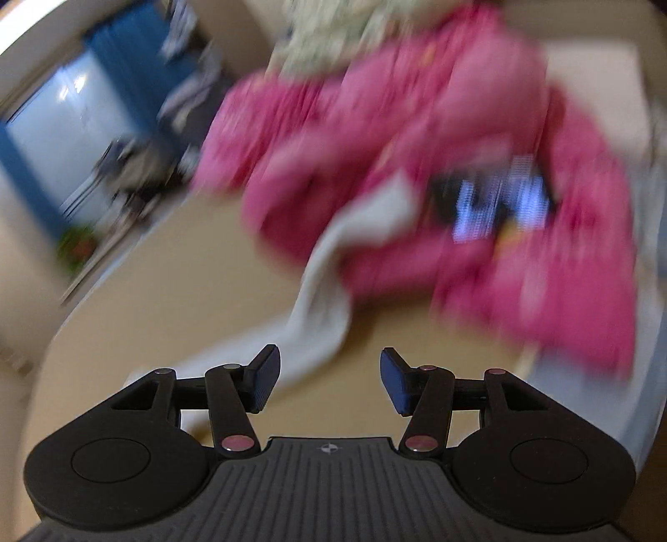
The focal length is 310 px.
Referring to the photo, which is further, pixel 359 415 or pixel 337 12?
pixel 337 12

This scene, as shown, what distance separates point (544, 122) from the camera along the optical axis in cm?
30.4

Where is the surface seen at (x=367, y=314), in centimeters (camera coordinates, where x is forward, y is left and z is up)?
(37.0, -4.5, -4.0)

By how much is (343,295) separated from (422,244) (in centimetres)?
10.8

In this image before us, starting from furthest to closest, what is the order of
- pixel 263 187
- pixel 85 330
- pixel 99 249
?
pixel 99 249 > pixel 85 330 > pixel 263 187

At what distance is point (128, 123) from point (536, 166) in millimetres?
2759

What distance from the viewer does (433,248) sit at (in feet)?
1.027

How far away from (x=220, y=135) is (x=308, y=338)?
0.928 m

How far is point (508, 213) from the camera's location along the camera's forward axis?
0.286m

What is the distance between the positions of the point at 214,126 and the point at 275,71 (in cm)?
33.5

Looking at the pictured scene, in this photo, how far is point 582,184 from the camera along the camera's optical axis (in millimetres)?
252

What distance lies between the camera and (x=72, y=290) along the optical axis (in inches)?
61.59

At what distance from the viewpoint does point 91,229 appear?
1.809 metres

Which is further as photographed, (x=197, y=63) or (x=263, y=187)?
(x=197, y=63)

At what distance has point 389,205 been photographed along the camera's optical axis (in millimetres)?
326

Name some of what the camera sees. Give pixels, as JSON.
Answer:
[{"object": "bright window", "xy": [71, 137]}]

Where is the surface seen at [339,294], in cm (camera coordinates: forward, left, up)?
(36.1, -1.1, -1.7)

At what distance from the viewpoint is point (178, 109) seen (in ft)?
5.448
